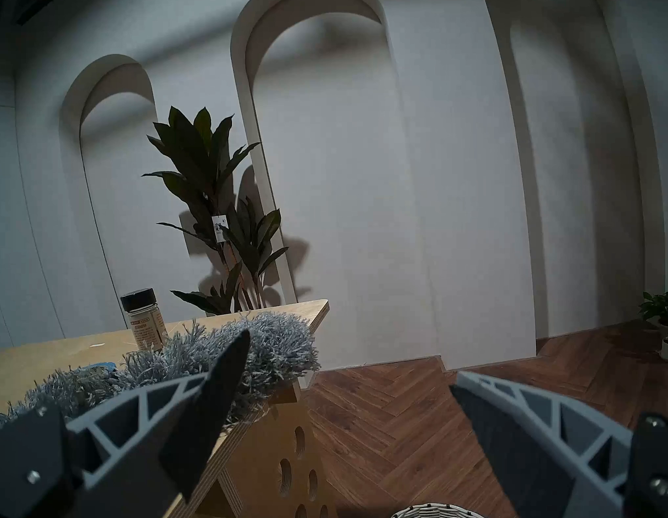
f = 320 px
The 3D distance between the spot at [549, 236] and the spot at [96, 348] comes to two hundred one centimetres.
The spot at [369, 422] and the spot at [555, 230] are one hundred forty-two centimetres apart.
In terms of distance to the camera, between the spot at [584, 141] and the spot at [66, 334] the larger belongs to the spot at [66, 334].
